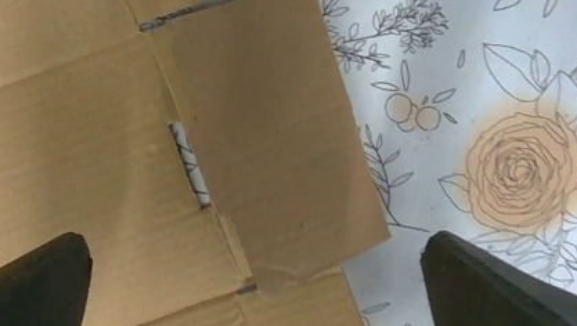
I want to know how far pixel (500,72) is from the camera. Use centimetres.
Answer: About 19.9 cm.
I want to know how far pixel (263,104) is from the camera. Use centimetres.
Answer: About 19.4 cm.
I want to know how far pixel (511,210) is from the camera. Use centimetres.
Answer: About 20.8 cm.
